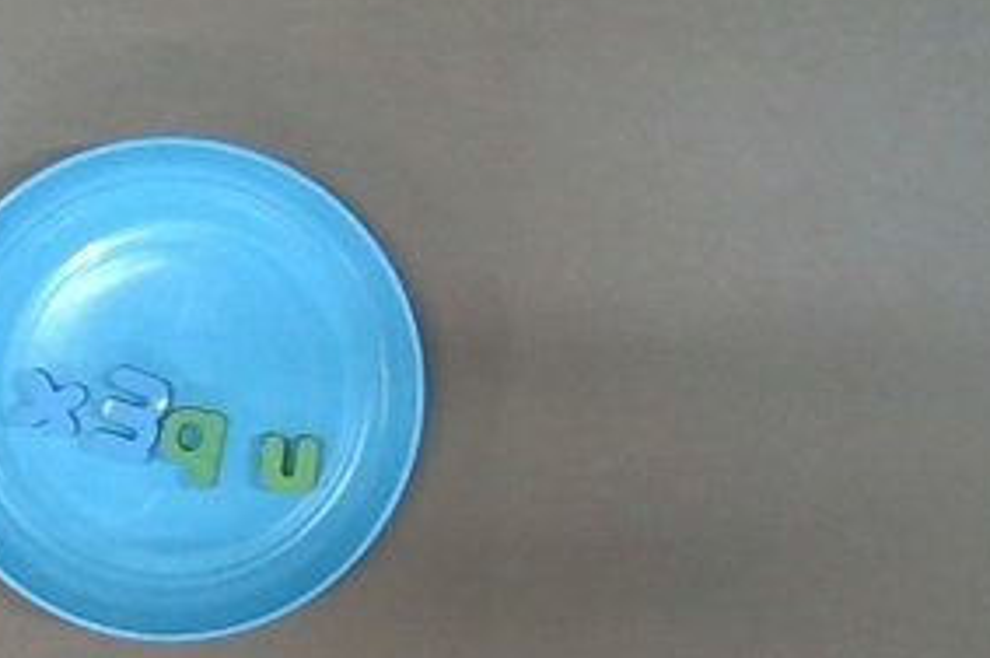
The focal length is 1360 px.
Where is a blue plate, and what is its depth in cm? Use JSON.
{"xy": [166, 362], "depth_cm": 55.3}
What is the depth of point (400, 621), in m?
0.591
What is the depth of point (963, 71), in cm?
58.4
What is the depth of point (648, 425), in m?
0.591
